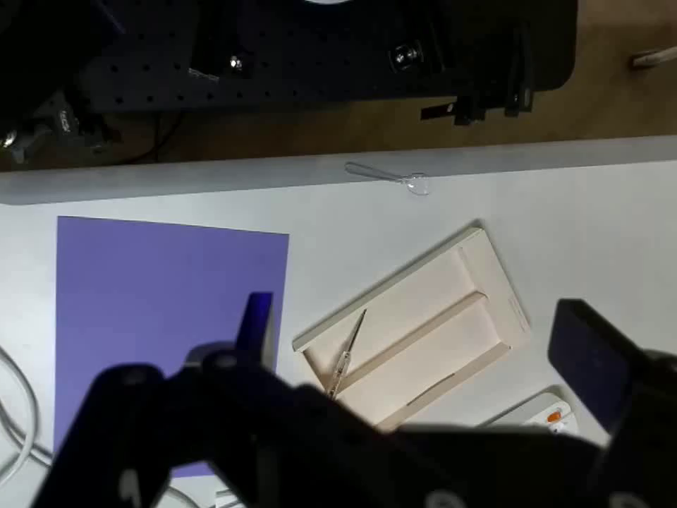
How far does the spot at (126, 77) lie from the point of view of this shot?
Approx. 49.4 cm.
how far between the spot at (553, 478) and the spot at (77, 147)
Approx. 55.6 cm.
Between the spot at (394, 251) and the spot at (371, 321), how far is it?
Approx. 9.7 cm.
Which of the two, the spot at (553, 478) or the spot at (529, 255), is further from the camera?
The spot at (529, 255).
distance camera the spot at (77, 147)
Approx. 52.7 cm.
